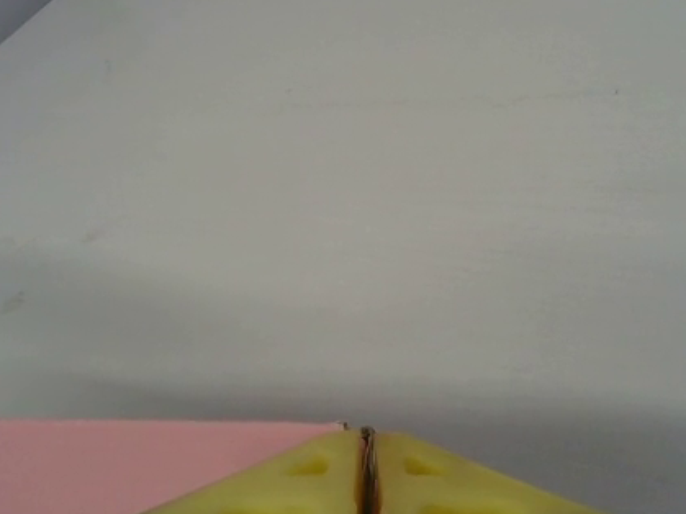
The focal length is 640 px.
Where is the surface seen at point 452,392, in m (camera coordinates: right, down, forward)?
(0.037, 0.045, 0.216)

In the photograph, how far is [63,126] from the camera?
0.467m

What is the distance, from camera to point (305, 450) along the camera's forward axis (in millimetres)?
87

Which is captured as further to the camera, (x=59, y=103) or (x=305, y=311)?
(x=59, y=103)

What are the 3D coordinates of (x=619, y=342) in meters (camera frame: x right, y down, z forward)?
(0.089, 0.028, 0.205)

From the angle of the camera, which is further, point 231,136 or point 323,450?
point 231,136

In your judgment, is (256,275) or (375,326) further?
(256,275)

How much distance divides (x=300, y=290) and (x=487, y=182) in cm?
9.2

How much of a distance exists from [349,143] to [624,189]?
0.455 ft

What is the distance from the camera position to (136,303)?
305 mm

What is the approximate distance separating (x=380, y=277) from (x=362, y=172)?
2.72 inches

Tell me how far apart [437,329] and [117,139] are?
11.16 inches

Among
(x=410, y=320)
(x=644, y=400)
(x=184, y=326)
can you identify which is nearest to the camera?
(x=644, y=400)

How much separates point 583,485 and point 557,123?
161 millimetres

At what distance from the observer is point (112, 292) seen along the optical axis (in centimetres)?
31.7

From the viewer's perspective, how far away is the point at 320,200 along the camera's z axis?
30.6 centimetres

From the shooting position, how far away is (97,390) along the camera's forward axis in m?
0.276

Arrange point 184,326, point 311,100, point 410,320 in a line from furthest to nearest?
point 311,100 > point 184,326 > point 410,320

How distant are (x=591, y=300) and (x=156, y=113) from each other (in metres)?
0.317

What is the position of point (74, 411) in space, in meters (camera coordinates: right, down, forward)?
(-0.113, 0.065, 0.274)

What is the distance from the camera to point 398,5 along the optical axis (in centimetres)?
40.8

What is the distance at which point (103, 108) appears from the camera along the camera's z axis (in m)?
0.464

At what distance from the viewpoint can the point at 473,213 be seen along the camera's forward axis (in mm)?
265
